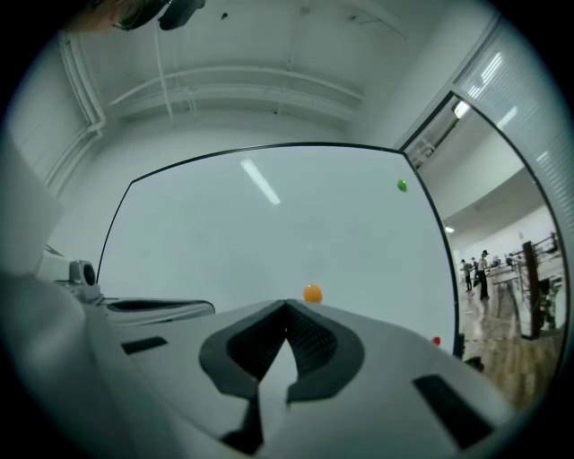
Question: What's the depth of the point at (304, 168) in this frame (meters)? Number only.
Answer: 0.325

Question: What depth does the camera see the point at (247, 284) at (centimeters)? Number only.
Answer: 22.7

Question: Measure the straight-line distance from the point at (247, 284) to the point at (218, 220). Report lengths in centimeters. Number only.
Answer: 15.5

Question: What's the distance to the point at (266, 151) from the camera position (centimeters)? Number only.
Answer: 36.1

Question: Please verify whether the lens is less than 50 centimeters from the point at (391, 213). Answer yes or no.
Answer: Yes

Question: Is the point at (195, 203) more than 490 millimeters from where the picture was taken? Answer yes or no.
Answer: No

